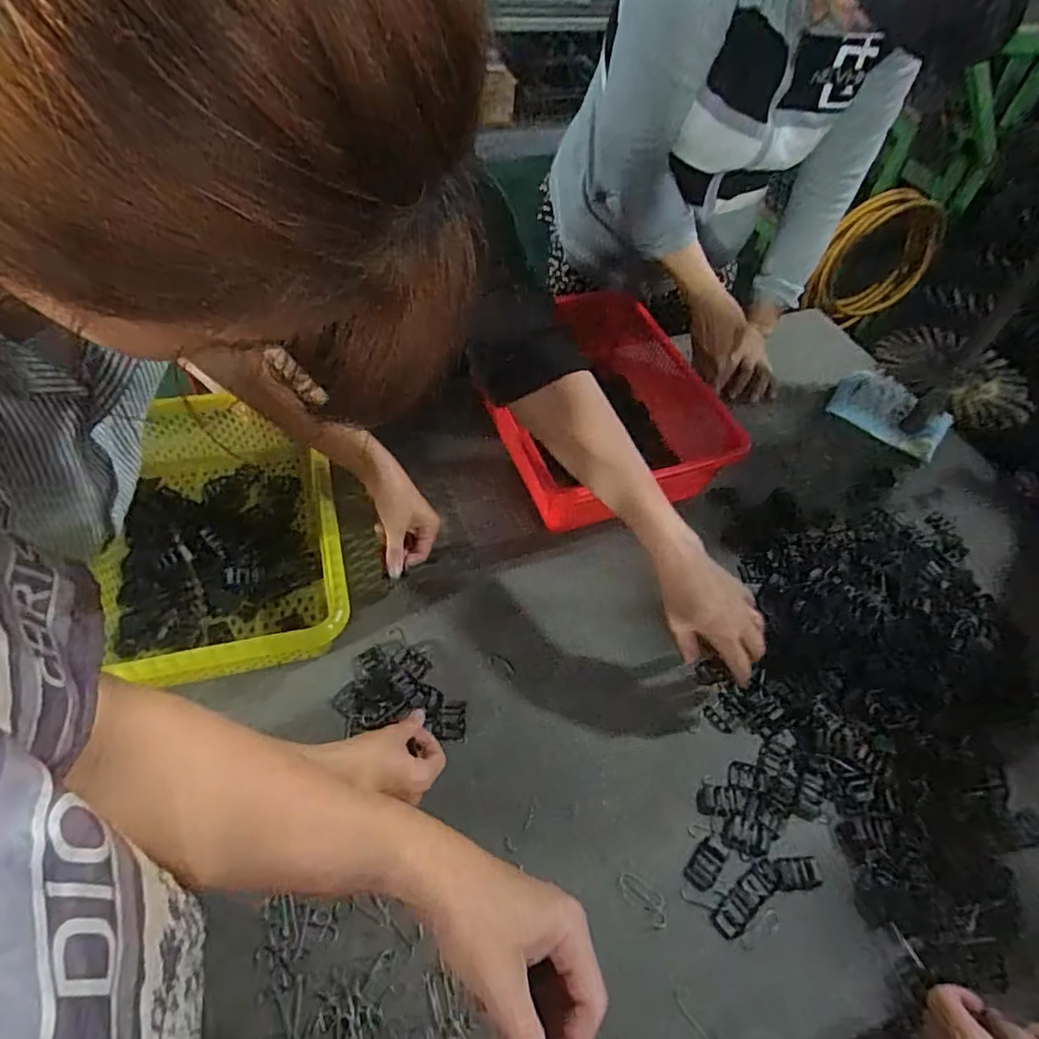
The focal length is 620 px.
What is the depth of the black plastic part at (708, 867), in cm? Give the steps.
Endpoints: (718, 842), (693, 887)
True size ≈ 4.7 cm
Size in pixels = sqrt((718 - 693)^2 + (887 - 842)^2) = 51 px
Depth = focal length * true size / size in pixels = 620 * 4.7 / 51 = 57.1 cm
